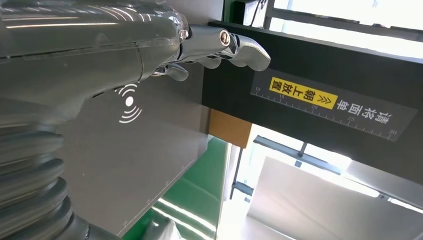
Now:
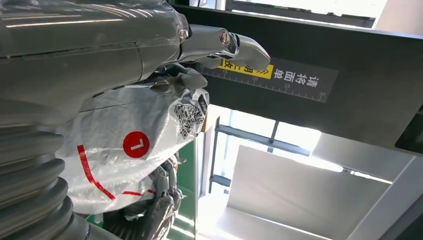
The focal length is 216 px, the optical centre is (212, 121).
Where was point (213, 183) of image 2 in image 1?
[235, 190]
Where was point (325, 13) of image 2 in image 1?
[371, 24]
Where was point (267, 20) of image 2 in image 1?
[338, 49]
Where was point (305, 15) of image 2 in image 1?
[348, 25]
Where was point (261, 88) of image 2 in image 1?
[320, 118]
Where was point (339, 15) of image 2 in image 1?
[388, 27]
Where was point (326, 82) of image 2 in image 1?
[400, 120]
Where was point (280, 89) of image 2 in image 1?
[341, 121]
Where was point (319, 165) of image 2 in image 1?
[351, 187]
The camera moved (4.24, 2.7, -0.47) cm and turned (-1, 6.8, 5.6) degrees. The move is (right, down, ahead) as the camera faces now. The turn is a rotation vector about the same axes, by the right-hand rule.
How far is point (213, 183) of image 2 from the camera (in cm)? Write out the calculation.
In image 1: (235, 190)
Lens distortion: small
With the camera's turn undone = (235, 190) rotated by (1, -6.8, -5.6) degrees = (216, 184)
Shift in x = 216 - 213 = 3 px, too small to triangulate
Depth ≈ 450.4 cm
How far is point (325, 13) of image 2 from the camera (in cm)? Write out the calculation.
In image 1: (371, 24)
Lens distortion: small
With the camera's turn undone = (371, 24) rotated by (1, -6.8, -5.6) degrees = (326, 14)
Shift in x = 326 - 325 = 1 px, too small to triangulate
Depth ≈ 285.8 cm
